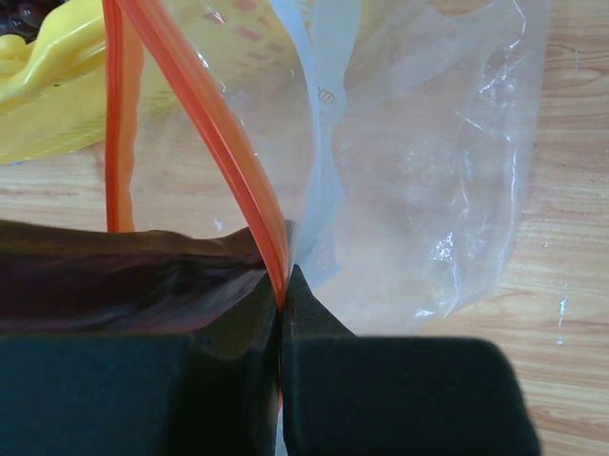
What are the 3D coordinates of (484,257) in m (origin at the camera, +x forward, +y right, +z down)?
(0.322, 0.160, 0.028)

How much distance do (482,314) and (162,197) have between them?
13.89 inches

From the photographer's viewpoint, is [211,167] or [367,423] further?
[211,167]

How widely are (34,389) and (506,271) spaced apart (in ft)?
1.150

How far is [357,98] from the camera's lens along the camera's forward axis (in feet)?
1.043

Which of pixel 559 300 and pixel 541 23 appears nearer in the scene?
pixel 541 23

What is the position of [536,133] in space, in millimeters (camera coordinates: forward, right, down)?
(289, 185, -73)

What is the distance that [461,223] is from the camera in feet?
1.054

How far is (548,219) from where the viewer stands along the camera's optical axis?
0.299 m

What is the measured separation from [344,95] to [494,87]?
0.119m

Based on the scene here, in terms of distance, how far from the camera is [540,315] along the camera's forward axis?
0.316 meters

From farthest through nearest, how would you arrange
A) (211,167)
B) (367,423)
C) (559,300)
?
(211,167) > (559,300) > (367,423)

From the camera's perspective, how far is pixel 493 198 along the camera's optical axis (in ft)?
1.016

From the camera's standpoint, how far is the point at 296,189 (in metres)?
0.346

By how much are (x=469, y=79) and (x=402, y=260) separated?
0.164m

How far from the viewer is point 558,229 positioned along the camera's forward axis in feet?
0.979

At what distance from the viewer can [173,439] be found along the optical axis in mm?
31
